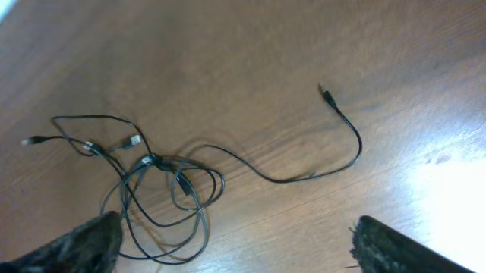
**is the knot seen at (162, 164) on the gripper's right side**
nope

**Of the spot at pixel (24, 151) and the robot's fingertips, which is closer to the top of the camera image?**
the spot at pixel (24, 151)

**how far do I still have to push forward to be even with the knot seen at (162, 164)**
25.2 cm

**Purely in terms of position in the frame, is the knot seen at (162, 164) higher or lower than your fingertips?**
higher

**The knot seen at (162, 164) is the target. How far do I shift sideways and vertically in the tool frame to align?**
12.1 cm to the left; 12.5 cm down

